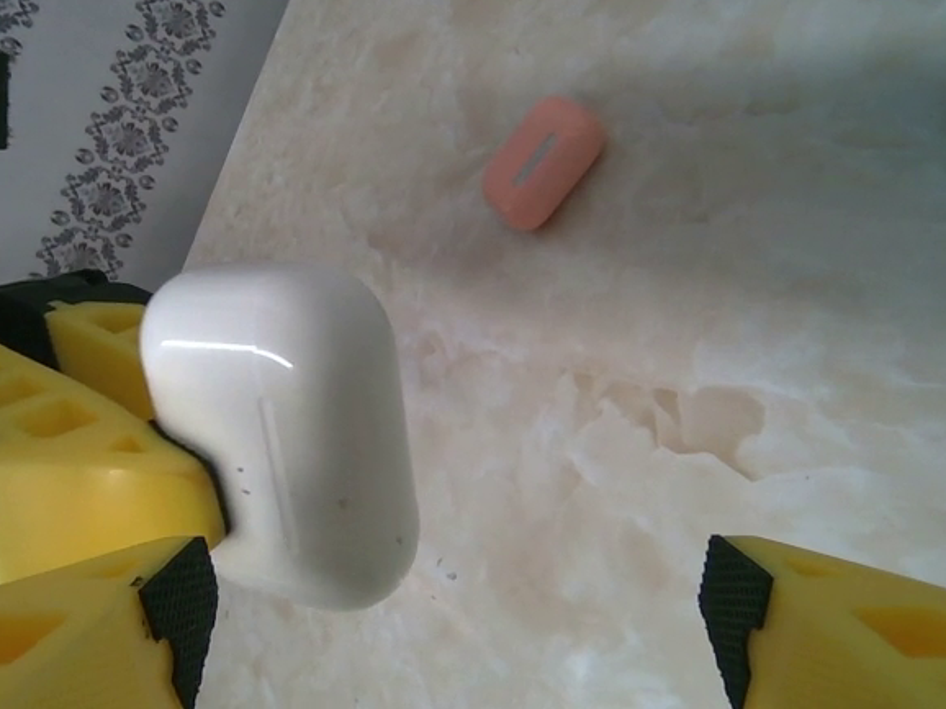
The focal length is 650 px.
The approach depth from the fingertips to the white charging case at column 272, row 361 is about 1.1 centimeters.
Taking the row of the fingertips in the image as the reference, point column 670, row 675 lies below it.
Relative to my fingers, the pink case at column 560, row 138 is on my right.
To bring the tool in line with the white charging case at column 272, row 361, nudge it left.
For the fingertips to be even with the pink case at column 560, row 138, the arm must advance 21.3 centimeters.
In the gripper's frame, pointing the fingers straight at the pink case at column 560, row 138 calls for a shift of 4.4 centimeters to the right and 2.5 centimeters up.
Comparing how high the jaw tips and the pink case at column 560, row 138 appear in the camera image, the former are lower.
